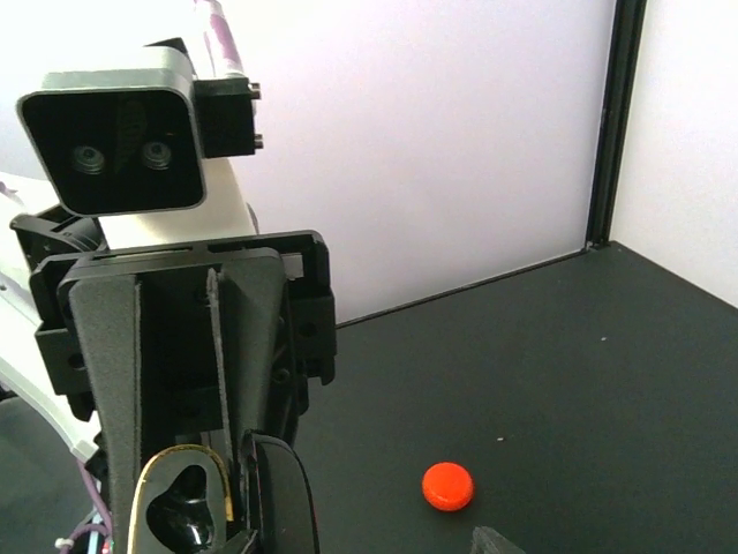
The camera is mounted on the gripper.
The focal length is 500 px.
> Estimate the distance between the camera and the point at x=104, y=366. I need it in millimetres. A rough figure will do.
135 millimetres
> Of the two, the point at x=480, y=132 and the point at x=506, y=261, which is closest to the camera?
the point at x=480, y=132
> ok so the point at x=397, y=380 and the point at x=647, y=69, which one is further away from the camera in this shot
the point at x=647, y=69
> How far into the scene is the point at x=450, y=441, counting from the camera (millimetres)? A rough figure will do.
554 millimetres
